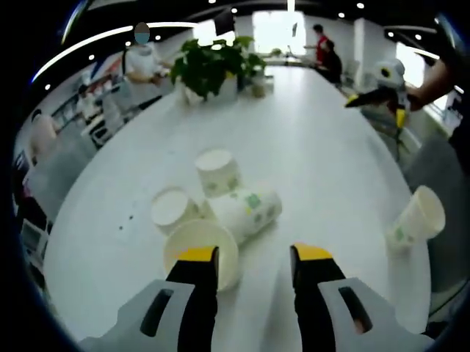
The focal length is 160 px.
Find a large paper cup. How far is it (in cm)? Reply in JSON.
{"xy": [216, 165], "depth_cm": 19.2}
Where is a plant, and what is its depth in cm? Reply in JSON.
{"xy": [203, 67], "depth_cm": 41.2}
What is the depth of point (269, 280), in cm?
16.5
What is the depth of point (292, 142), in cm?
35.0
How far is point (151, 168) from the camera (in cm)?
33.5
